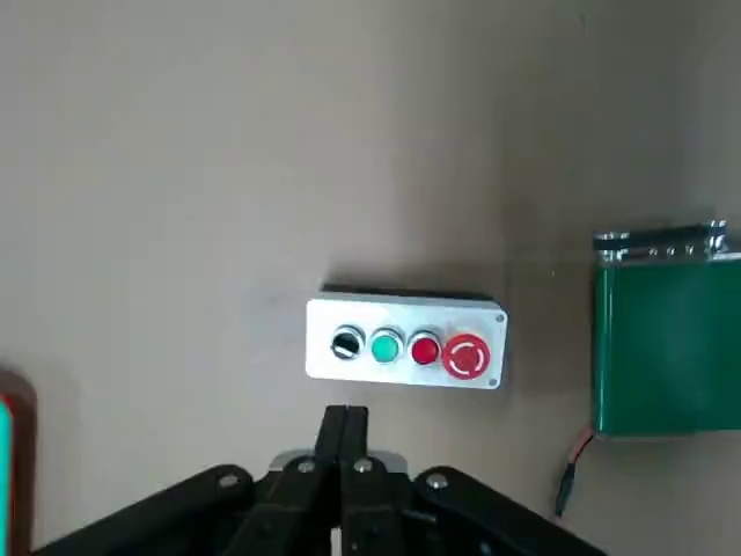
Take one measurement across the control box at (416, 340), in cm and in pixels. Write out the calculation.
Real size ≈ 16.9 cm
Endpoints: (306, 334), (504, 345)
Apparent size = √((504 − 306)² + (345 − 334)²) = 198 px
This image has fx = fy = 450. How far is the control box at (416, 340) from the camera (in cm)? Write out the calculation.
Distance from the camera = focal length × real size ÷ apparent size = 450 × 16.9 ÷ 198 = 38.4 cm
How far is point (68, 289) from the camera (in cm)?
45.7
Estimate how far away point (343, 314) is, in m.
0.383
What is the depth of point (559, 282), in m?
0.438
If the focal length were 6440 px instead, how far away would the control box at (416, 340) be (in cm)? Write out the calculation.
Distance from the camera = focal length × real size ÷ apparent size = 6440 × 16.9 ÷ 198 = 549.7 cm
